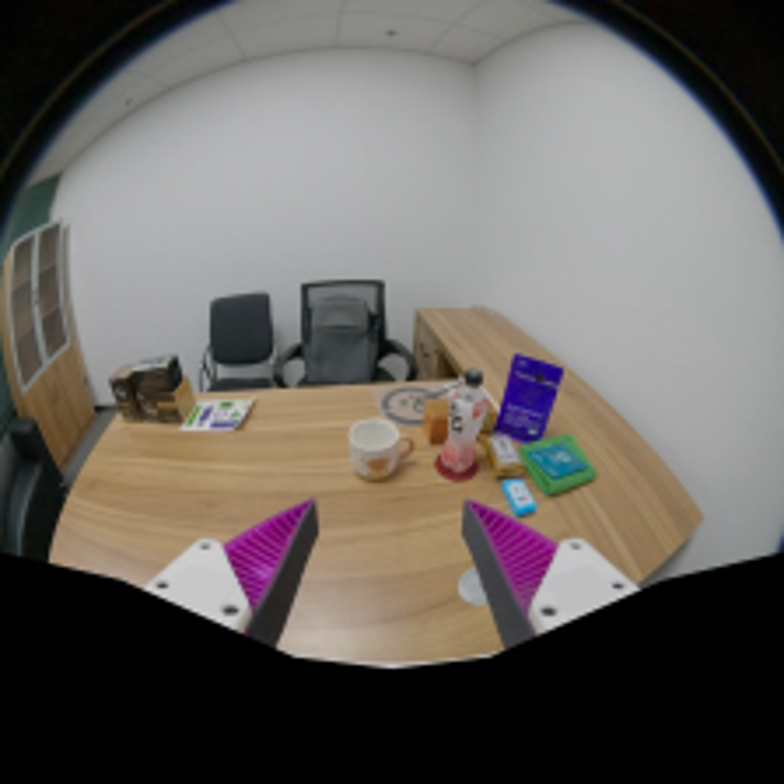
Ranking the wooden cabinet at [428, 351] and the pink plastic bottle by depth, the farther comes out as the wooden cabinet.
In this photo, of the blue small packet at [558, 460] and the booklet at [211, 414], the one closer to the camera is the blue small packet.
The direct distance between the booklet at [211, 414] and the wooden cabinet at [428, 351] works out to 37.7 in.
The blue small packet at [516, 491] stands 0.9 in high.
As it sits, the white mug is 3.4 in tall.
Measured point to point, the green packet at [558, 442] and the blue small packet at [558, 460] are 2.8 in apart.
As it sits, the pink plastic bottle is 8.1 in tall.
